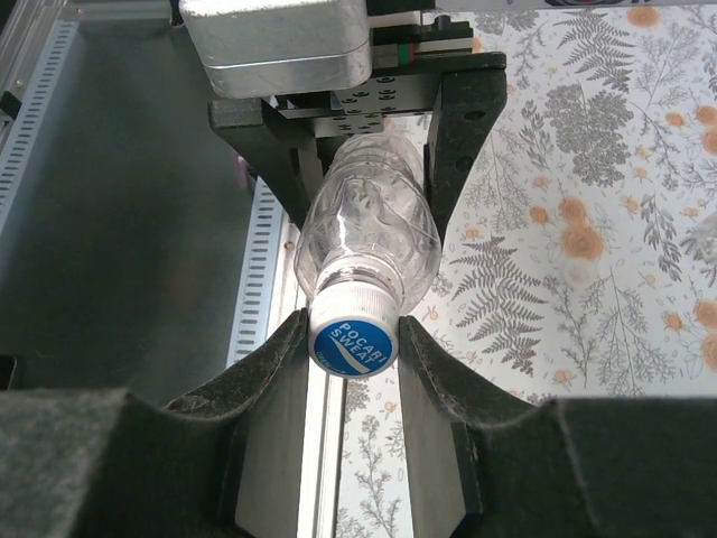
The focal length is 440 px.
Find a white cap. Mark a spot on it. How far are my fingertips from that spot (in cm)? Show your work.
Where the fingertips would meet: at (355, 324), depth ≈ 14.9 cm
White cap: at (352, 314), depth ≈ 13.1 cm
Forward = object depth − fingertip depth = 13.1 − 14.9 = -1.8 cm
Right of the fingertips ≈ -0.1 cm
Down from the fingertips ≈ -0.5 cm
Straight-line distance = √(forward² + right² + down²) = √((-1.8)² + (-0.1)² + (-0.5)²) = 1.9 cm
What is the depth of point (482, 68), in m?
0.146
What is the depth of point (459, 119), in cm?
15.7
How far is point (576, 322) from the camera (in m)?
0.463
